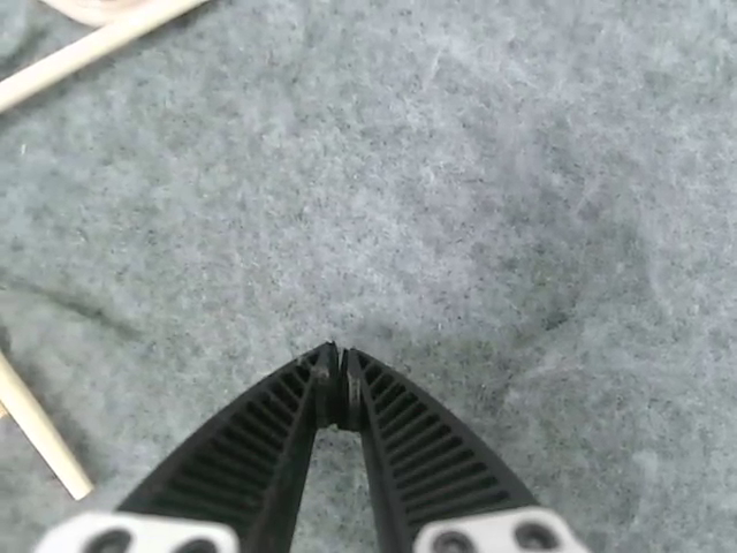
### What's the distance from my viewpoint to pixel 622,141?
I'd estimate 17.5 centimetres.

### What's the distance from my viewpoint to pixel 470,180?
I'd estimate 16.4 centimetres.

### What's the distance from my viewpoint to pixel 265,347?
I'd estimate 14.4 centimetres.

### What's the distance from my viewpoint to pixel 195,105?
I'd estimate 15.4 centimetres.

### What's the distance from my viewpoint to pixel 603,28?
I'd estimate 18.4 centimetres.

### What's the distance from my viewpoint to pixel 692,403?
I'd estimate 15.9 centimetres.

